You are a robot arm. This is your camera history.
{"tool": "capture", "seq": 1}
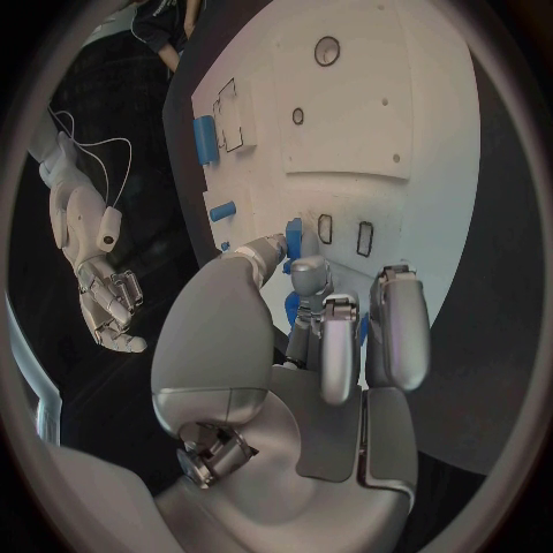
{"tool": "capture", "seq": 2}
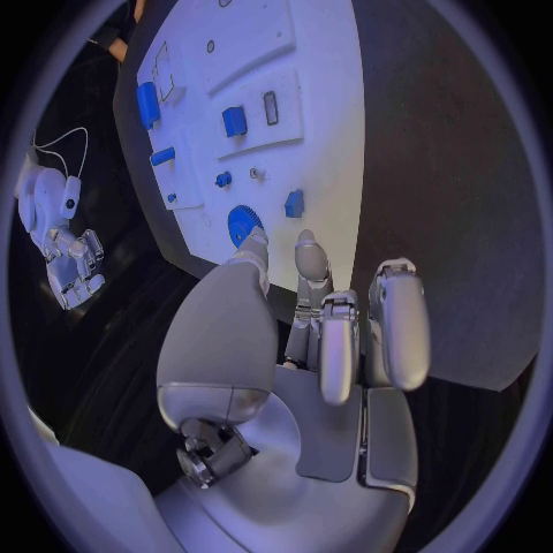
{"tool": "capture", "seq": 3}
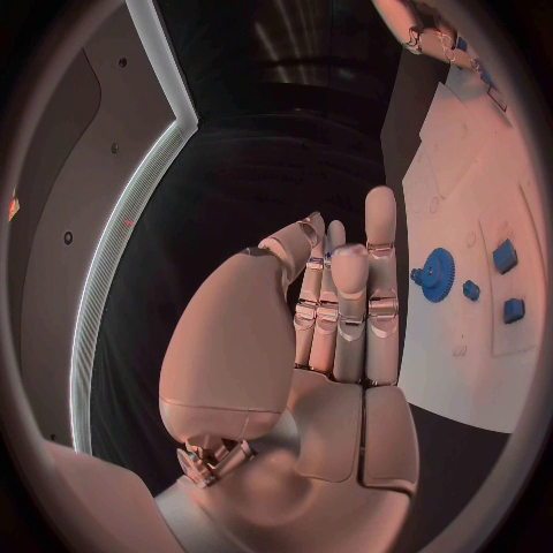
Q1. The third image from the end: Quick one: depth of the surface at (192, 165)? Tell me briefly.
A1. Depth: 29.3 centimetres.

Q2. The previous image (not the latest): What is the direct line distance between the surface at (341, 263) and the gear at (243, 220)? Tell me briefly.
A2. Roughly 12.7 centimetres in a straight line.

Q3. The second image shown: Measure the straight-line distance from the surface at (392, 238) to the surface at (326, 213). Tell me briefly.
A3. Estimated: 7.0 centimetres.

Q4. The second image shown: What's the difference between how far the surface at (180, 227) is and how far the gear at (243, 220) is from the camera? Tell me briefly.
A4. Around 13.1 centimetres deeper.

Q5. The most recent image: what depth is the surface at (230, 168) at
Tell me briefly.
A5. Close to 83.4 centimetres.

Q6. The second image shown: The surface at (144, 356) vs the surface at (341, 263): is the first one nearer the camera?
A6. no

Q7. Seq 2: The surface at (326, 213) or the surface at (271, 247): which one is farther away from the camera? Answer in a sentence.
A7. That's the surface at (271, 247).

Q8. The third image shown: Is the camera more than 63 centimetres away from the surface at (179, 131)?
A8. yes

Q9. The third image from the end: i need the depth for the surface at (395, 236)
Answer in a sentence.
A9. Its depth is about 9.8 centimetres.

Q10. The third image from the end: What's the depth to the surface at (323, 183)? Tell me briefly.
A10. About 12.4 centimetres from the camera.

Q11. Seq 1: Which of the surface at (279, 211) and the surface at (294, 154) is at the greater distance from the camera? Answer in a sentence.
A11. The surface at (279, 211) is further.

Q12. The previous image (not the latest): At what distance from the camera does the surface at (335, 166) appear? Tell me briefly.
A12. Estimated at 12.0 centimetres.

